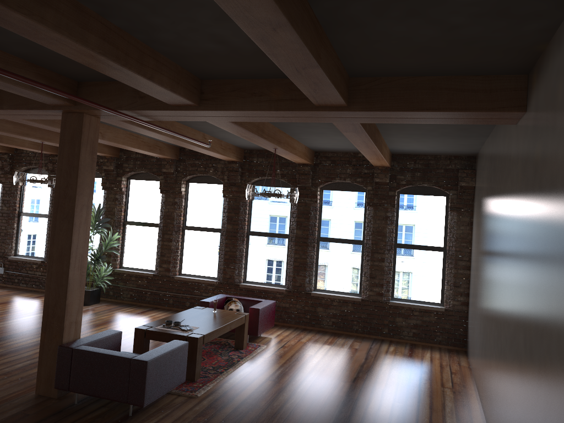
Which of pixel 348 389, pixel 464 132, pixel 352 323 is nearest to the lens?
pixel 348 389

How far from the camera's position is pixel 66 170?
5.35 m

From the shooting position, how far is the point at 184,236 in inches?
408

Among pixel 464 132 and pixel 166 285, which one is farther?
pixel 166 285

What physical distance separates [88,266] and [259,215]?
3.83 m

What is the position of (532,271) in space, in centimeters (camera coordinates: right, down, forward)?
(174, 57, 338)

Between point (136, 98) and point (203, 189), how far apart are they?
17.8 ft

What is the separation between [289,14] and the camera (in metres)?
2.56

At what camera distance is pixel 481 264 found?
22.1ft

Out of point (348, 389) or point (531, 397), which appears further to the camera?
point (348, 389)

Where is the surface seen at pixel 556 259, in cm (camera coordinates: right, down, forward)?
(156, 40, 277)

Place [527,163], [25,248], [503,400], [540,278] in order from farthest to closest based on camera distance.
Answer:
[25,248]
[503,400]
[527,163]
[540,278]

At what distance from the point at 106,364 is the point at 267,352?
3.09 m

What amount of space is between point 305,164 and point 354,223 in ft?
4.80

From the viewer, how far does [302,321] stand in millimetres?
9335

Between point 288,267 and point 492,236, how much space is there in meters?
4.57

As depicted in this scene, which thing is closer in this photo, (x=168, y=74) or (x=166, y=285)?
(x=168, y=74)

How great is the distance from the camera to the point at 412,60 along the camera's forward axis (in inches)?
150

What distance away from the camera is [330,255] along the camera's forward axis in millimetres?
9436

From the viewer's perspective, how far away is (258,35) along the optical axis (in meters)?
2.77

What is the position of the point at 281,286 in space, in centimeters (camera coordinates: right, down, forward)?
(-2, 192, 966)

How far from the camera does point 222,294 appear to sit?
8863mm

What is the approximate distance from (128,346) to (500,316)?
521 centimetres
